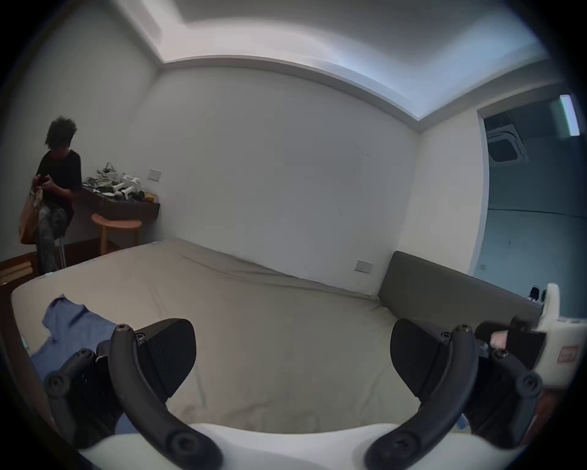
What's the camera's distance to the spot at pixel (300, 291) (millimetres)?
About 1239 mm.
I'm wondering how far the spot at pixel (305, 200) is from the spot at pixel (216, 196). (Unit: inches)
Around 29.4 in, point to point.
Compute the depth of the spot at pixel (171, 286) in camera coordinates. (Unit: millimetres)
The spot at pixel (171, 286) sits about 617 mm away.
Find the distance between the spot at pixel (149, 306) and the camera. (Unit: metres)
That's 0.443 m.
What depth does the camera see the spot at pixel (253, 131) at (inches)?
Its depth is about 50.5 in.
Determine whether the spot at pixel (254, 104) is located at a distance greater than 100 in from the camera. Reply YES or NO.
NO
